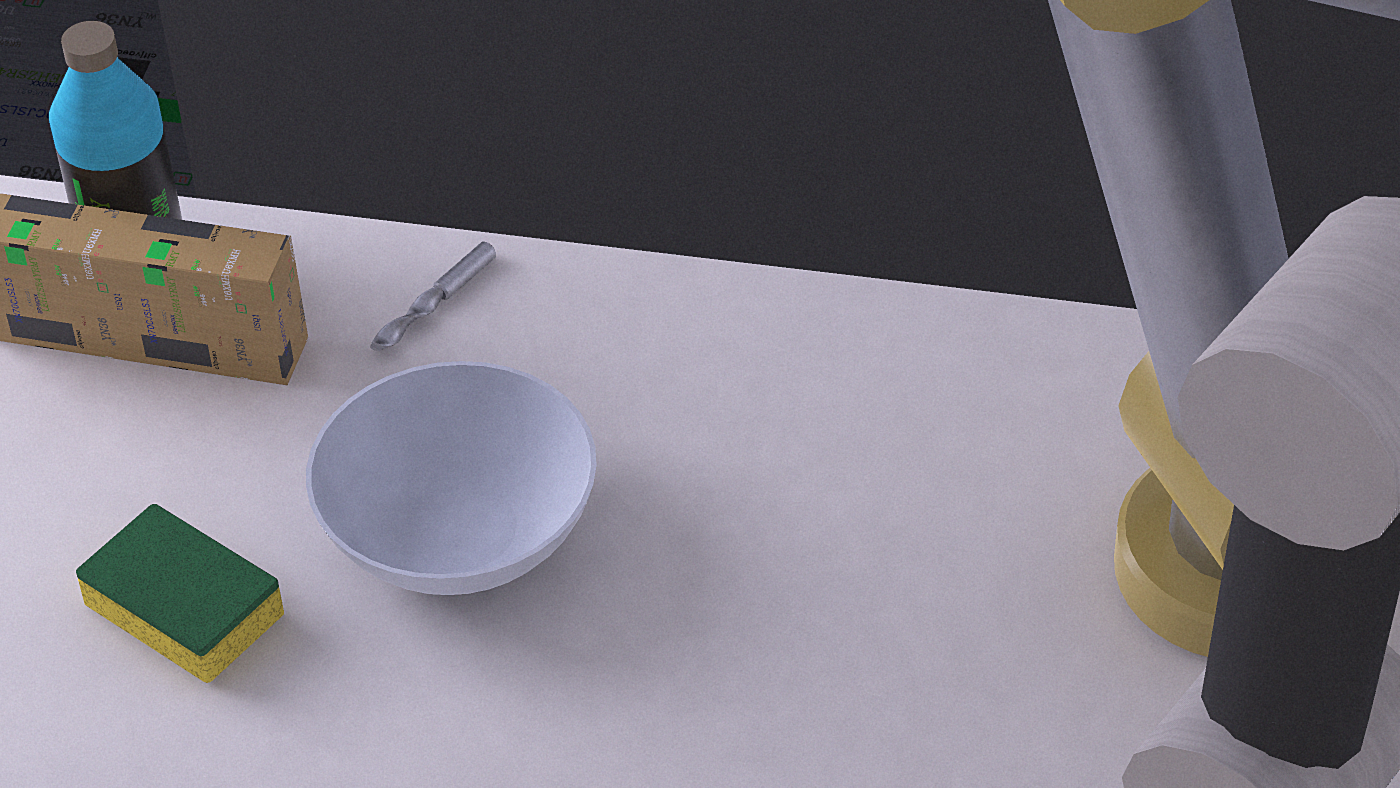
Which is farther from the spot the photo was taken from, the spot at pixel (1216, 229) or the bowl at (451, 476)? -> The bowl at (451, 476)
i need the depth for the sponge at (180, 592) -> Around 1.72 m
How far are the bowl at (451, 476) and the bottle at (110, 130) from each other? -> Around 0.28 m
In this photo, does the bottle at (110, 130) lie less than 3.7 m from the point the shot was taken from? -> Yep
